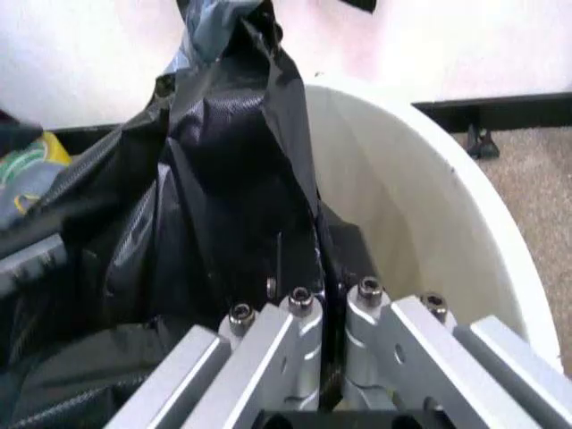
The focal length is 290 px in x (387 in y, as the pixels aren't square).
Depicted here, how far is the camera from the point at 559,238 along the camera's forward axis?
420 millimetres

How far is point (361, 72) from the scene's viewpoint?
489 millimetres

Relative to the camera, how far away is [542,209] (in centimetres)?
44.6

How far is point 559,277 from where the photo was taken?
394mm

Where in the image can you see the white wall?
[483, 45]

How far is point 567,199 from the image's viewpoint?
0.447 metres

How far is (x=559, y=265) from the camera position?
0.401 metres

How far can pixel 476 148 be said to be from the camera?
1.695 feet

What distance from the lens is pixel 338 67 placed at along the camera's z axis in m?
0.486
